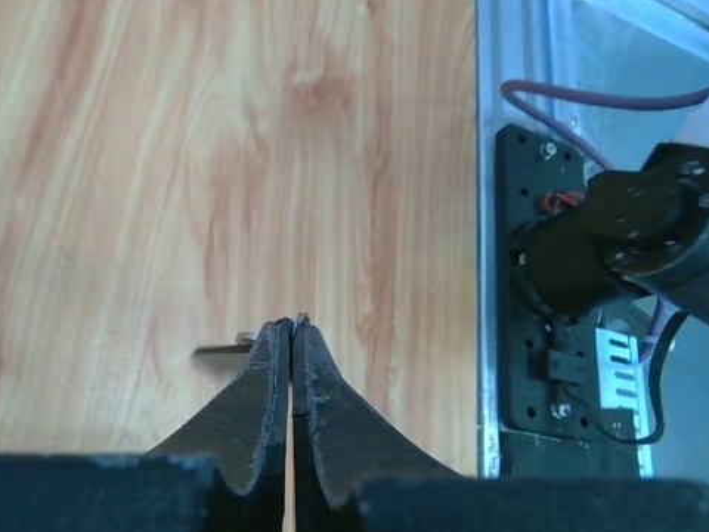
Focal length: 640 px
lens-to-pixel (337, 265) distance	35cm
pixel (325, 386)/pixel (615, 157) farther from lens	pixel (615, 157)
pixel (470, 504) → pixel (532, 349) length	37cm
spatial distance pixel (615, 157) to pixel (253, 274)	31cm
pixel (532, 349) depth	39cm
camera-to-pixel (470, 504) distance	3cm
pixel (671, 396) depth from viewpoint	44cm
